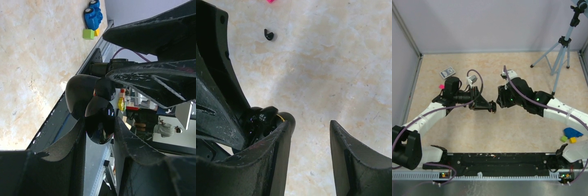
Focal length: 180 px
1. Test item: indicate whether the case at [262, 118] is located left or right of the gripper.
Left
